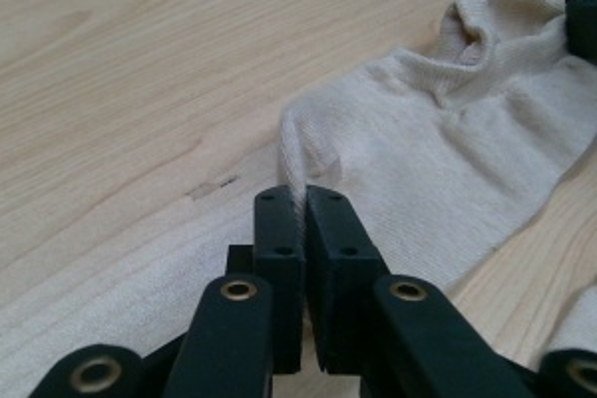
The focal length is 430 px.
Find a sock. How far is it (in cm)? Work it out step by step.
Pixel: (446, 134)
Edges: (391, 55), (528, 218)
Size in pixels = √((528 − 391)² + (218 − 55)²) = 213 px
True size ≈ 8.1 cm
Distance = focal length × true size ÷ size in pixels = 430 × 8.1 ÷ 213 = 16.4 cm
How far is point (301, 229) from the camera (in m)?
0.102
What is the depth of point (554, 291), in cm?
13.6
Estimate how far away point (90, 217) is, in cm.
13.9
